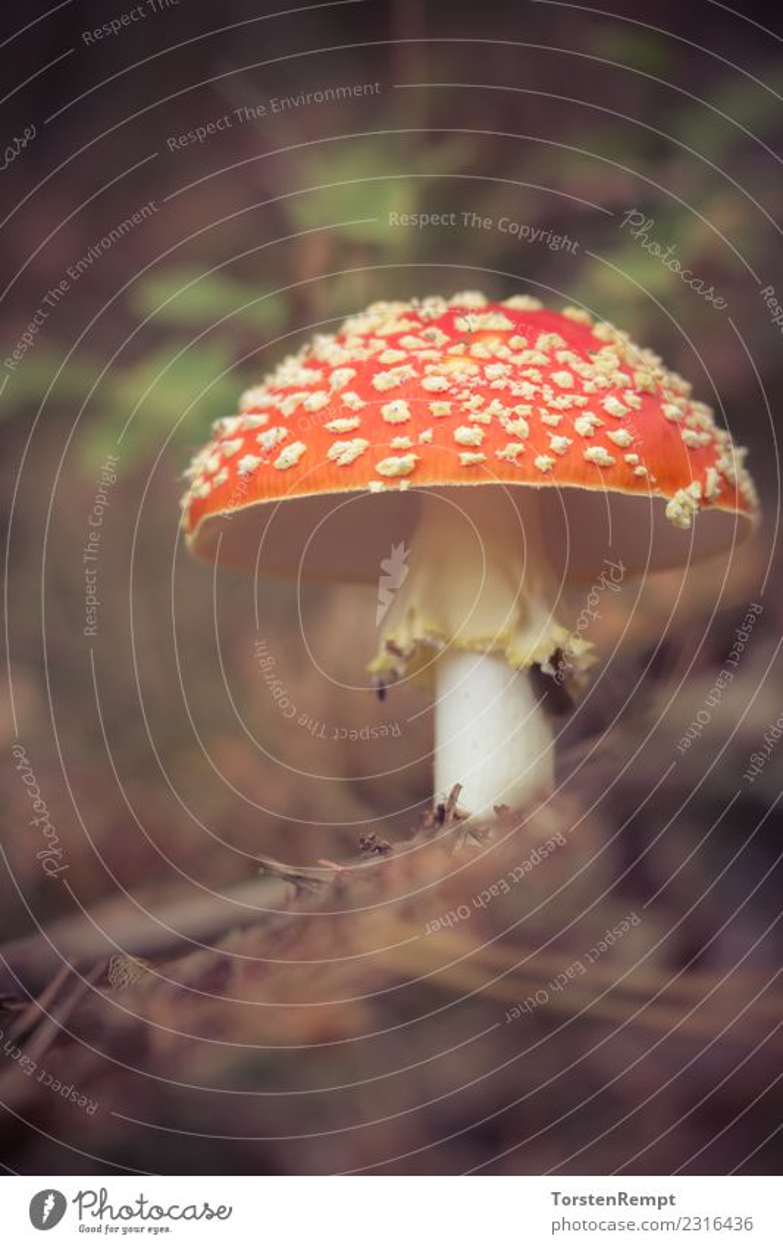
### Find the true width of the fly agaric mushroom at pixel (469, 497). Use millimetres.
about 99 millimetres

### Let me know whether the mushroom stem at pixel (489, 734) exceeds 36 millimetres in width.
no

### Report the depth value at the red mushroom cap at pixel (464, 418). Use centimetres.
about 22.5 centimetres

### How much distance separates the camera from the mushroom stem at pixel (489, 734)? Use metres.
about 0.259 metres

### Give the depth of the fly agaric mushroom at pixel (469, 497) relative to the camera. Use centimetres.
about 26.2 centimetres

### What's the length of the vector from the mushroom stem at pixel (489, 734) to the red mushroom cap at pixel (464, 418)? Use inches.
about 2.5 inches

